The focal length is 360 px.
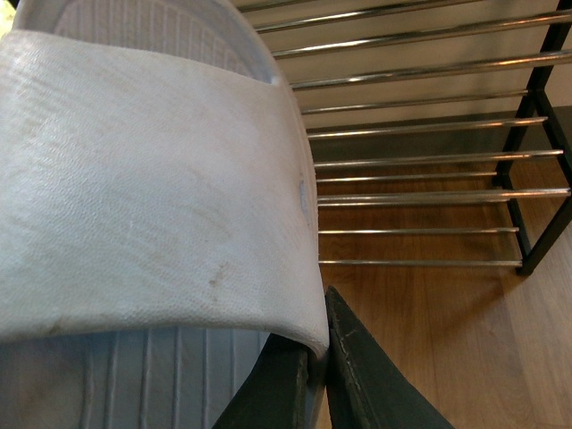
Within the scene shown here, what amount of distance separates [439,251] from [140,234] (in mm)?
610

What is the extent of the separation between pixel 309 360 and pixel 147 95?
0.064 metres

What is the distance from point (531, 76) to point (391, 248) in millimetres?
324

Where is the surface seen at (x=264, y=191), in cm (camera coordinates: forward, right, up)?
(7.6, -0.5, 0.6)

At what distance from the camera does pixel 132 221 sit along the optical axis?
61 mm

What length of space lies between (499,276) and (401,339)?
0.186 meters

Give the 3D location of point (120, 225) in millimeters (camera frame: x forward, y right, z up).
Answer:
(60, -28, -1)

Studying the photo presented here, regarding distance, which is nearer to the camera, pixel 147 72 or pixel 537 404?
pixel 147 72

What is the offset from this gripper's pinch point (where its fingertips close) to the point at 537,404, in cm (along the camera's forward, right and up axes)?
(35.1, 31.3, -21.5)

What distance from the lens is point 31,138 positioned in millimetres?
62

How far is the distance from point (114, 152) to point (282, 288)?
0.133ft

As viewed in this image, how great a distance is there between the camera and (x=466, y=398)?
1.544 feet

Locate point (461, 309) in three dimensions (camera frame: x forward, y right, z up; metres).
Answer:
(0.538, 0.267, -0.138)

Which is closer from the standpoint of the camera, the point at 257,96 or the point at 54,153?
the point at 54,153

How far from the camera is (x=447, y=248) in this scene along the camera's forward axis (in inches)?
23.53

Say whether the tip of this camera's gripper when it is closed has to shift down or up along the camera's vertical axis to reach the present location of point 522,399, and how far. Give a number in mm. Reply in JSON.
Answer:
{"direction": "down", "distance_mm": 212}

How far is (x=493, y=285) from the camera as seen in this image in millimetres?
548

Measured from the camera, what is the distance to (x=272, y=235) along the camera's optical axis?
2.86 inches

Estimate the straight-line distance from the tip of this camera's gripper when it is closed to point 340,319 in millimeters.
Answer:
22

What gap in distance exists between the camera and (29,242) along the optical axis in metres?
0.057

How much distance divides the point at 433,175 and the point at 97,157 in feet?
2.240

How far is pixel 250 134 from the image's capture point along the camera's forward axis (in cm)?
8.1

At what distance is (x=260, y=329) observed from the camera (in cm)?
6.6

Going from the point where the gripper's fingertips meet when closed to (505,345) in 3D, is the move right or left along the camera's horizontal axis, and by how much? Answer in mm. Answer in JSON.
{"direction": "right", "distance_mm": 301}

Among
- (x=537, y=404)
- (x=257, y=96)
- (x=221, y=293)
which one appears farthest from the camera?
(x=537, y=404)

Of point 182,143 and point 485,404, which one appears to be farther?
point 485,404

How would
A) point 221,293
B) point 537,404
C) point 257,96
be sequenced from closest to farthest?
point 221,293 → point 257,96 → point 537,404
